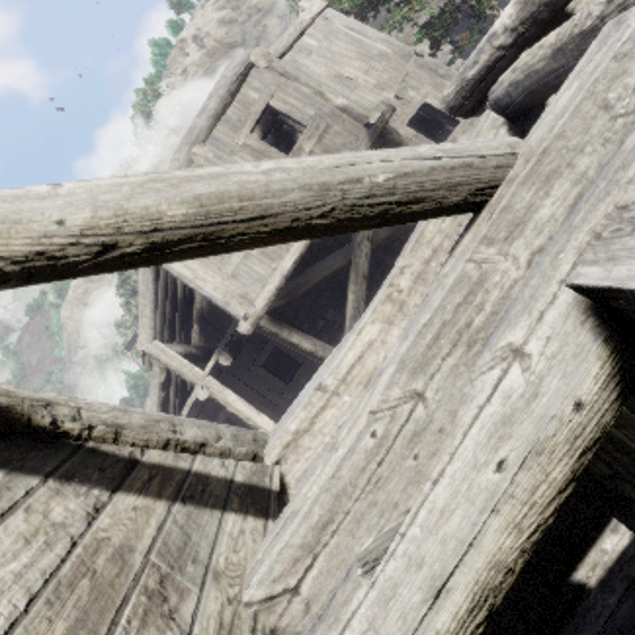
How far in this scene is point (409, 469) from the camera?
12.1ft

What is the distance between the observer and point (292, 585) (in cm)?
370

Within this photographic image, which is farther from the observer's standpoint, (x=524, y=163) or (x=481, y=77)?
(x=481, y=77)

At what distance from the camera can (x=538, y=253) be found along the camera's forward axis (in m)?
3.58

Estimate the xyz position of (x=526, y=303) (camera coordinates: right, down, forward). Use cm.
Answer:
(69, -6, 219)

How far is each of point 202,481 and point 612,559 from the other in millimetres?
3952

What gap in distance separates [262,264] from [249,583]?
29.8 feet

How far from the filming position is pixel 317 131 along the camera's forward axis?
1206cm

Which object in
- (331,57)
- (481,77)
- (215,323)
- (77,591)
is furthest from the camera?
(215,323)

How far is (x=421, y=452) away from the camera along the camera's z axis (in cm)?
367

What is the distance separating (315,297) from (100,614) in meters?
12.0

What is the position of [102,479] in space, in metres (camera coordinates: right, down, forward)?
(-1.36, 0.99, 3.91)

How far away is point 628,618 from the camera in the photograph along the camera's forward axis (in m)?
5.82

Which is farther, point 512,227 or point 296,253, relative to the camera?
point 296,253

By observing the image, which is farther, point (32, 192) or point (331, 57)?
point (331, 57)

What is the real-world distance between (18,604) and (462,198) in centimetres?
300

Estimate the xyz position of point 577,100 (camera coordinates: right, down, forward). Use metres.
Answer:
(1.41, -1.21, 3.50)

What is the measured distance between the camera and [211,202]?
2977 mm

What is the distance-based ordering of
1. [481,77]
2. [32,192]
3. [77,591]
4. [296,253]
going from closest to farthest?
[32,192], [77,591], [481,77], [296,253]

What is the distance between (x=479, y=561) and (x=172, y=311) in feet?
52.4

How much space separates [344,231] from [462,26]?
3593 cm

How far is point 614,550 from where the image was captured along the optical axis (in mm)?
6360

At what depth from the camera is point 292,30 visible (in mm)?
14170
